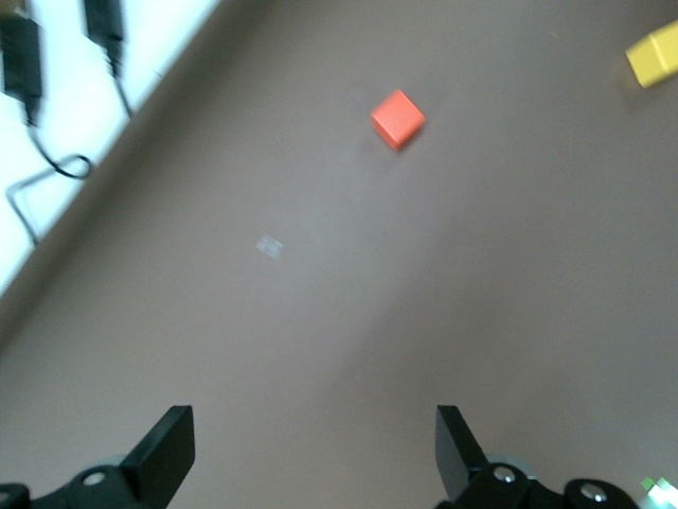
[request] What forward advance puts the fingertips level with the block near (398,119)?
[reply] Around 15.0 in forward.
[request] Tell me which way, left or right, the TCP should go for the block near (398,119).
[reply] The block near (398,119)? right.
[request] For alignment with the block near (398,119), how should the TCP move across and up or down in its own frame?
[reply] Go 3.2 in right and 8.2 in up.
